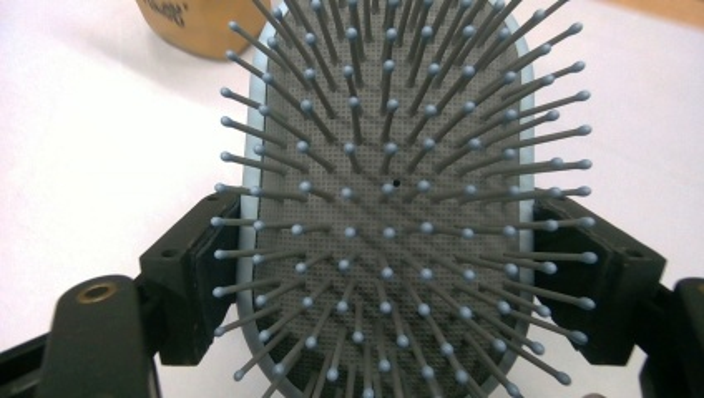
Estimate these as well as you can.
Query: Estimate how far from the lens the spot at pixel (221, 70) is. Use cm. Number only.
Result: 23.4
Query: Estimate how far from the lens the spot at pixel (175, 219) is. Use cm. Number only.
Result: 17.9
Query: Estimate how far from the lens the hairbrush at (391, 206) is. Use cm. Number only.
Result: 8.4
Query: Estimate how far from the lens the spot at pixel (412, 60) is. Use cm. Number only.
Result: 8.5
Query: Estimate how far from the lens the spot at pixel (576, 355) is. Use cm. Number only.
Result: 15.0
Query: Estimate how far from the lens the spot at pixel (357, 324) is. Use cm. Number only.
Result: 7.8
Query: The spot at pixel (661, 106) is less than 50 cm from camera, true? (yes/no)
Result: Yes.
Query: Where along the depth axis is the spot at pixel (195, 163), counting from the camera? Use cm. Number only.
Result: 19.7
